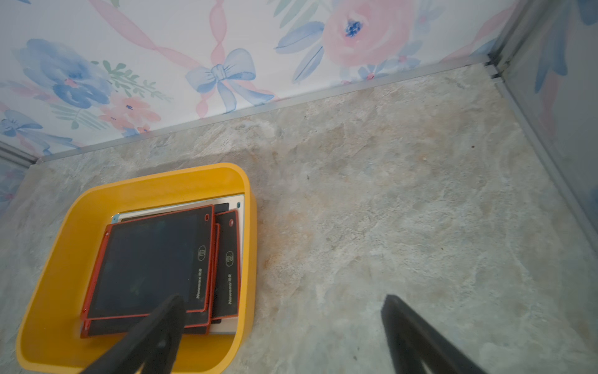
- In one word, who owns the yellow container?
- Unknown
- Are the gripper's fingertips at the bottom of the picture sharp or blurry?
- Blurry and out of focus
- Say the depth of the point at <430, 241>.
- Around 27.2 cm.
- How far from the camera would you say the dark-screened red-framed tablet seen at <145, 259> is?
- Around 34.4 cm.
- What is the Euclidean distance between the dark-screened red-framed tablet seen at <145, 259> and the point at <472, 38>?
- Around 64.5 cm.
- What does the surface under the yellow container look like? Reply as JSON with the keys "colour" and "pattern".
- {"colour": "grey", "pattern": "mottled"}
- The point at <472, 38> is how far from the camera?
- Around 35.6 cm.
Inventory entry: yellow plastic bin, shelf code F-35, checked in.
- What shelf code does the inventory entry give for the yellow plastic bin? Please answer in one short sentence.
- The shelf code is F-35.
